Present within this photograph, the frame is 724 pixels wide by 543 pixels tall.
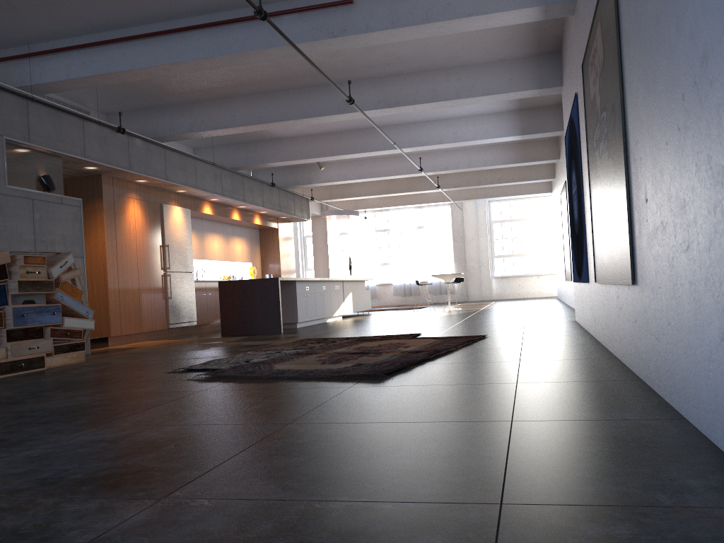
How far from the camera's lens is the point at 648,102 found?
3.14 metres

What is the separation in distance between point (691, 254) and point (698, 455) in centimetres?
79

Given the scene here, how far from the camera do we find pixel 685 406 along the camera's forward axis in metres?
2.75

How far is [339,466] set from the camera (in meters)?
2.31

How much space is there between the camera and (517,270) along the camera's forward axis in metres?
23.6

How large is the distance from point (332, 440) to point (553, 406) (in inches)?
45.9

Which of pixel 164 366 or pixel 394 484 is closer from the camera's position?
pixel 394 484

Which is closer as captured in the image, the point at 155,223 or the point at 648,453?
the point at 648,453

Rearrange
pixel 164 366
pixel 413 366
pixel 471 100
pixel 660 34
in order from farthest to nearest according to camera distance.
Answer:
pixel 471 100
pixel 164 366
pixel 413 366
pixel 660 34

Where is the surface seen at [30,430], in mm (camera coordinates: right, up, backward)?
(-1932, -783, -3382)

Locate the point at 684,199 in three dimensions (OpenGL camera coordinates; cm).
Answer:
(120, 35, -255)

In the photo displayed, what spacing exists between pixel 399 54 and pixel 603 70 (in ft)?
15.9

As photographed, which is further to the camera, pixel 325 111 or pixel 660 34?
pixel 325 111

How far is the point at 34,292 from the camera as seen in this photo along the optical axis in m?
6.72

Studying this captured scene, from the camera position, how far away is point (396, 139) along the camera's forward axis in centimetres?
1271

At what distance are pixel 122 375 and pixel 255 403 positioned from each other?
2.51 metres

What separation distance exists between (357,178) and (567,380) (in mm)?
12556

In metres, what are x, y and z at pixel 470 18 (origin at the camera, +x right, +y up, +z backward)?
(0.87, 2.84, -6.65)

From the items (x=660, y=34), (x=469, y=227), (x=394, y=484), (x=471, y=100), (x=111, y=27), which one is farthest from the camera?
(x=469, y=227)

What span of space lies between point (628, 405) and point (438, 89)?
7453 millimetres

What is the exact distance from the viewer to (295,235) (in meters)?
25.1

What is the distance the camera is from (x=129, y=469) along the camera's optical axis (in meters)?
2.46

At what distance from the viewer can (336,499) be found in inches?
76.8
